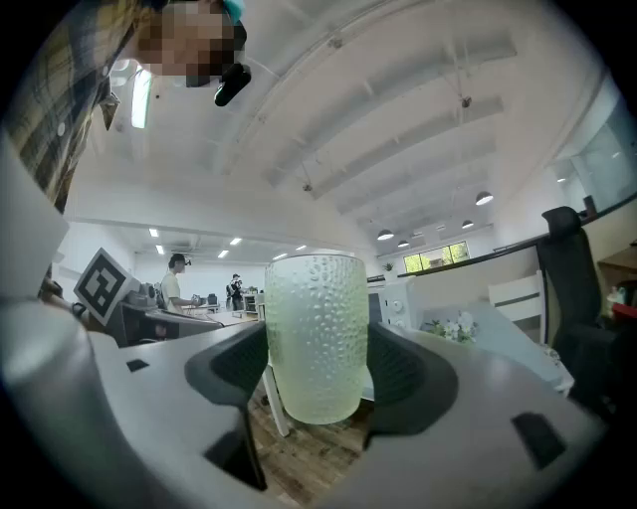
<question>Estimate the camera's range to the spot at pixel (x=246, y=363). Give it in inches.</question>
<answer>About 2.4 in.</answer>
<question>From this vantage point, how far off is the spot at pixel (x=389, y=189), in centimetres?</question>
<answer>The camera is 391.6 cm from the spot at pixel (x=389, y=189).</answer>
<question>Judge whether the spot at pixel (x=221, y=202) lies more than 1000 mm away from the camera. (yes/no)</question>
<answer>yes</answer>
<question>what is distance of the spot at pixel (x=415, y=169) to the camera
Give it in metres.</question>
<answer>It's roughly 3.223 m from the lens.</answer>
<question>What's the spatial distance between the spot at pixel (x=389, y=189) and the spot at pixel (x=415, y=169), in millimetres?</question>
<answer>About 904 mm, straight-line.</answer>
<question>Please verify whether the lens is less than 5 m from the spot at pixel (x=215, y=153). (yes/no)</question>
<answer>yes</answer>
